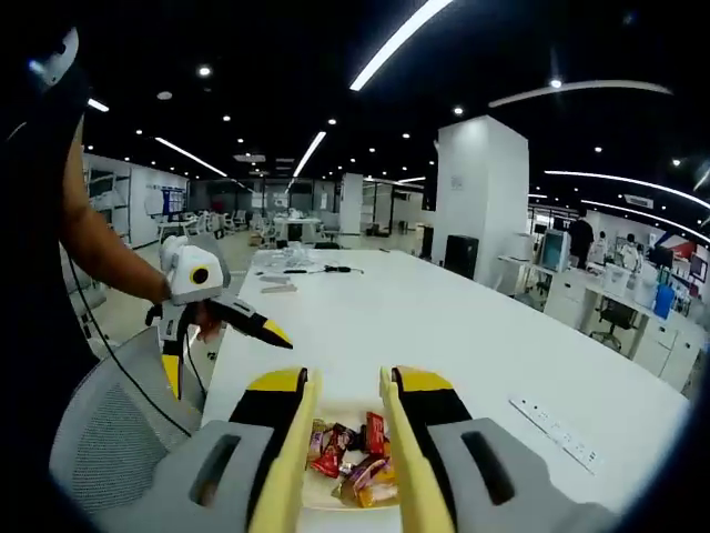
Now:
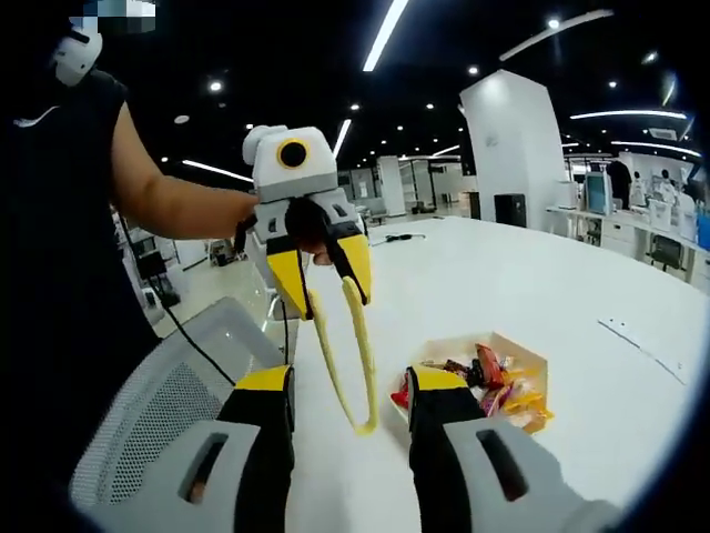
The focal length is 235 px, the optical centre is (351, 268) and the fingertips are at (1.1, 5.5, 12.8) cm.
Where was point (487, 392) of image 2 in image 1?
[365, 459]
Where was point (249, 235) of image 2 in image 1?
[154, 323]
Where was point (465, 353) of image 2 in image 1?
[356, 418]
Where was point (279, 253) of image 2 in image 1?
[168, 355]
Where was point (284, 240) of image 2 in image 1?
[173, 344]
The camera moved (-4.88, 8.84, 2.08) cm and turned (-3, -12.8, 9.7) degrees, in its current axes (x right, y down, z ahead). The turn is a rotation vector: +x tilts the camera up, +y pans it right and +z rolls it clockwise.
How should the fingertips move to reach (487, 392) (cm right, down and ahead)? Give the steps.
Same point in image 1: (365, 459)
Lens distortion: too large to triangulate
Depth by eye ≈ 22.6 cm
Right of the camera ≈ 16.9 cm
Down from the camera ≈ 15.5 cm
Offset = (right, down, depth) − fingertips = (16.9, 15.5, 22.6) − (1.1, 5.5, 12.8) = (15.8, 10.0, 9.8) cm
Would closing now pinch that exact spot? no
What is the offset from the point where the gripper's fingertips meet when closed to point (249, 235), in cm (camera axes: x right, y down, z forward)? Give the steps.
Same point in image 1: (154, 323)
Lens distortion: too large to triangulate
Depth by eye ≈ 19.9 cm
Right of the camera ≈ -9.4 cm
Down from the camera ≈ -2.9 cm
Offset = (right, down, depth) − fingertips = (-9.4, -2.9, 19.9) − (1.1, 5.5, 12.8) = (-10.5, -8.4, 7.1) cm
Would closing now pinch that exact spot? no
